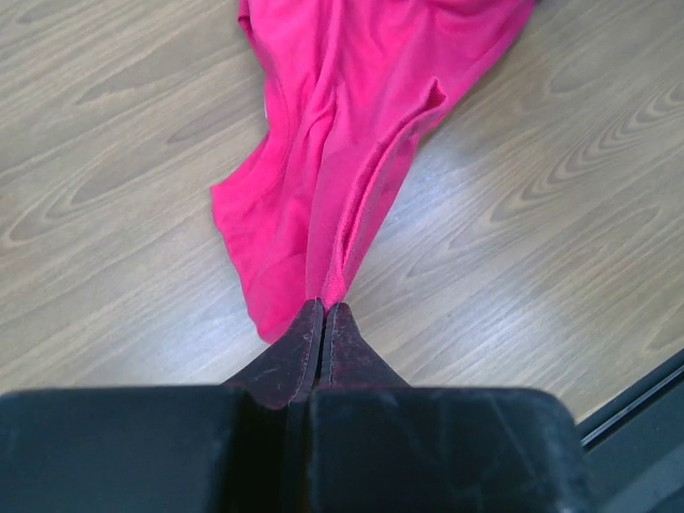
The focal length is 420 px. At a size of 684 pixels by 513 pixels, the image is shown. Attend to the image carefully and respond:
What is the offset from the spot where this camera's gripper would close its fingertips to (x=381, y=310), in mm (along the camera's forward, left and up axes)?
(205, -36, -24)

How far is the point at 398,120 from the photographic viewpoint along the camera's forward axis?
354 millimetres

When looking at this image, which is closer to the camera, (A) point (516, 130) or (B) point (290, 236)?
(B) point (290, 236)

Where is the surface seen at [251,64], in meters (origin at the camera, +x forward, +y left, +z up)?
(0.373, 0.084, 0.178)

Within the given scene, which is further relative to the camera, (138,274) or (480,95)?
(480,95)

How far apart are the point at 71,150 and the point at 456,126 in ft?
1.111

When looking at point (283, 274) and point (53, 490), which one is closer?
point (53, 490)

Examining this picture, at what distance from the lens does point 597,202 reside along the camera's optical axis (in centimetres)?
37.5

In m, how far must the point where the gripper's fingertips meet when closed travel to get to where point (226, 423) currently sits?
0.113

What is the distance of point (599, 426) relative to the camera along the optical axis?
1.153ft

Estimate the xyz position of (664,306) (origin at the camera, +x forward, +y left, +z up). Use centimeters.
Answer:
(36.7, -28.3, -3.9)

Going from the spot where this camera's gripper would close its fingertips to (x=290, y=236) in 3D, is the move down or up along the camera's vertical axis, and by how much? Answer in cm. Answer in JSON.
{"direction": "up", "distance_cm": 3.8}

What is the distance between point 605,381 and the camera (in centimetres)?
35.6

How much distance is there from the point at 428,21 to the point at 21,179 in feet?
1.250

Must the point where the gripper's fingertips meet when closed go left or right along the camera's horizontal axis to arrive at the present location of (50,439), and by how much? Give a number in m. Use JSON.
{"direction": "left", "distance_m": 0.016}

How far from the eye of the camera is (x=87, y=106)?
362 millimetres

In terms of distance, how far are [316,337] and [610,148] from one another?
0.394 m

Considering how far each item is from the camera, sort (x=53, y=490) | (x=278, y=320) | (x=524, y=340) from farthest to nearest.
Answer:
(x=524, y=340) → (x=278, y=320) → (x=53, y=490)

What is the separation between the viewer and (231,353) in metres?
0.344

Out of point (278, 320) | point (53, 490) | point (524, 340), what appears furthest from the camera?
point (524, 340)

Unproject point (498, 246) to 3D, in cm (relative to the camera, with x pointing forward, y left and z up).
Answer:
(36.6, -13.5, 1.4)

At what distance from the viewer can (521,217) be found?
14.56 inches

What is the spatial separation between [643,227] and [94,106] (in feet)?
1.643

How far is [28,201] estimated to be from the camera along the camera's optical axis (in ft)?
1.147

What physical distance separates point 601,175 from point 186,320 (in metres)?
0.388

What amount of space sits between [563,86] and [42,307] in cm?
49.8

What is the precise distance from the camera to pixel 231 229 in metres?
0.348
